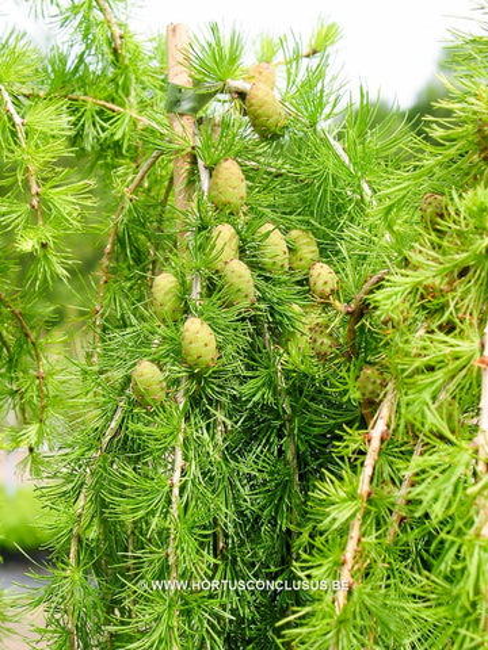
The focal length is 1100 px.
Along its longest axis, how long is the green pine cone seen at <228, 186> in m? Answer: about 0.030 m
What gripper opening do I need for the green pine cone seen at <228, 186> in m? Answer: about 0.020 m
How far does the brown branch seen at <365, 494> lie from the point of view of this shot in m? Answer: about 0.490 m
Let me know the depth of the green pine cone seen at <228, 186>. Give it in m. Answer: about 0.628 m
